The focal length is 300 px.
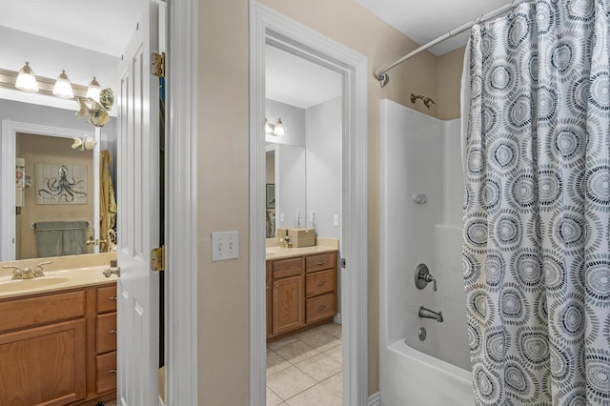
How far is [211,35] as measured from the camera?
3.98 feet

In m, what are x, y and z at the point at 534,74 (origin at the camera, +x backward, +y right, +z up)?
(-1.18, 0.90, 0.50)

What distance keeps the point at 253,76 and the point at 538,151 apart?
1185 millimetres

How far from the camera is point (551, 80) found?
3.66 ft

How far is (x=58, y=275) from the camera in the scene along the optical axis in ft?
6.79

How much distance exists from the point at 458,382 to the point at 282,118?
3043mm

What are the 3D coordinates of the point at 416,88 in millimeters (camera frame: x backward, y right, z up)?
(-2279, 845, 874)

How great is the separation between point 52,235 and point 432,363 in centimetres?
263

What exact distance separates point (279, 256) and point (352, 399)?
1401mm

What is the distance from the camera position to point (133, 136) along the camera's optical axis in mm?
1421

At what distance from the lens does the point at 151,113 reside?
1.18 m

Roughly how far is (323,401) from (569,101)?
2.17 meters

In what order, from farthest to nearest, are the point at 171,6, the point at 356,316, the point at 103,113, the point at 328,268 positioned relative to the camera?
the point at 328,268 > the point at 103,113 > the point at 356,316 > the point at 171,6

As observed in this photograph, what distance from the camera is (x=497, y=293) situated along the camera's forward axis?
46.6 inches

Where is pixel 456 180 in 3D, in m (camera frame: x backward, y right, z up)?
(-2.33, 1.18, 0.17)

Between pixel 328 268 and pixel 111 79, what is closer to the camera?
pixel 111 79

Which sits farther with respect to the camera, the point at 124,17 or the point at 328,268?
the point at 328,268

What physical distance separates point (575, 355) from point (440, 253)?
125 centimetres

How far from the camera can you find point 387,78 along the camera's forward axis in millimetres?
1930

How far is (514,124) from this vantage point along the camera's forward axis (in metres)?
1.21

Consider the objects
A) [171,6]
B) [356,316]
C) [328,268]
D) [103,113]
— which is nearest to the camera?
[171,6]

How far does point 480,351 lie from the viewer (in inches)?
48.4

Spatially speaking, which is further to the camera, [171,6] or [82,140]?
[82,140]
